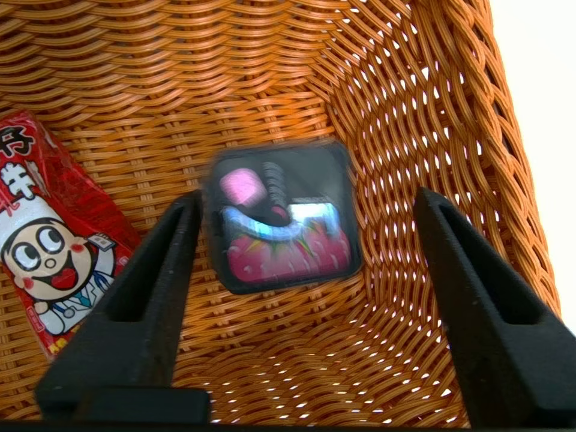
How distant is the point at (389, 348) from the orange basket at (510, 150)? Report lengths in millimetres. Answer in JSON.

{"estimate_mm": 94}

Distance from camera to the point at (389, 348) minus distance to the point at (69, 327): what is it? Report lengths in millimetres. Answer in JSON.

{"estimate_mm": 38}

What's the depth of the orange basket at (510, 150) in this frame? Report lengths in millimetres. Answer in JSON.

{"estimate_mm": 138}

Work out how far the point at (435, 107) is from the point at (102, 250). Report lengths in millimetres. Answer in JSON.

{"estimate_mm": 137}

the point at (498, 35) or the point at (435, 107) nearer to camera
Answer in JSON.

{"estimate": "point at (435, 107)"}

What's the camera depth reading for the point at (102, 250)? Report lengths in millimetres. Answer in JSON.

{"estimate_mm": 142}

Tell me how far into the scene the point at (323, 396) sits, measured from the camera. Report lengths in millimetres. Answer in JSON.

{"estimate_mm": 155}

